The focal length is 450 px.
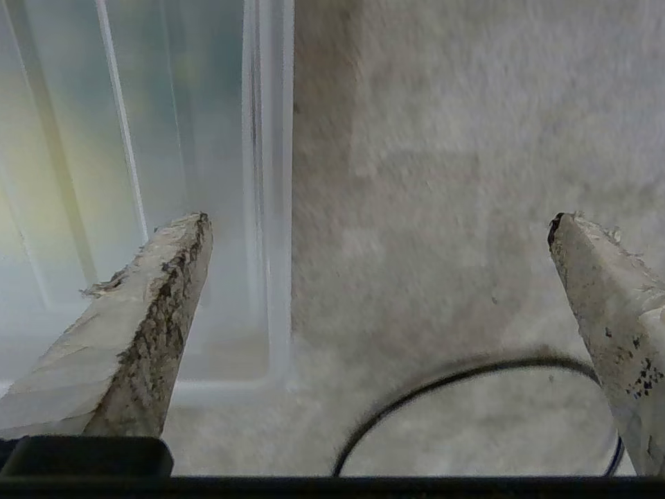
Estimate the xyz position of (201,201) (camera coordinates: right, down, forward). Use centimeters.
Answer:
(-5.9, -2.2, 20.3)

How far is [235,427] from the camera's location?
0.284 meters

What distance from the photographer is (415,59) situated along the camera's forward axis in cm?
17.7

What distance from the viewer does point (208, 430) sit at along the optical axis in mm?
284

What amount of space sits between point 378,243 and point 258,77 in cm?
9.4

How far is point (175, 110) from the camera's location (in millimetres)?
182

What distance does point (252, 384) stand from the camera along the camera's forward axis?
26.5 cm

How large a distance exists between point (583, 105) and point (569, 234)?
8.7 centimetres

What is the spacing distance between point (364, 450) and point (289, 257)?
0.163m

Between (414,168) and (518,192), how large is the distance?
2.08 inches

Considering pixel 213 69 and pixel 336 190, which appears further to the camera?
pixel 336 190

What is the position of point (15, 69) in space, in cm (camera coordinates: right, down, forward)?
(-12.0, -6.8, 17.0)

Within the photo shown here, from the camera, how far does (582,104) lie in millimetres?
189

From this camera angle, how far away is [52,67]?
171mm

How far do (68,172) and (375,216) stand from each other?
0.136m

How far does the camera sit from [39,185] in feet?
0.640

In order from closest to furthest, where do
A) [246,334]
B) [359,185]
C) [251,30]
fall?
[251,30] < [359,185] < [246,334]

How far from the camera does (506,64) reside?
0.179 meters

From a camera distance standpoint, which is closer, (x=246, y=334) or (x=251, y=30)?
(x=251, y=30)

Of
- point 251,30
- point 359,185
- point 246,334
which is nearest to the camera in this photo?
point 251,30

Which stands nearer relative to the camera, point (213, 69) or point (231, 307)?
point (213, 69)

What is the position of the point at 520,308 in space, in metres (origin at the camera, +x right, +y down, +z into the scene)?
(0.105, 0.033, 0.247)
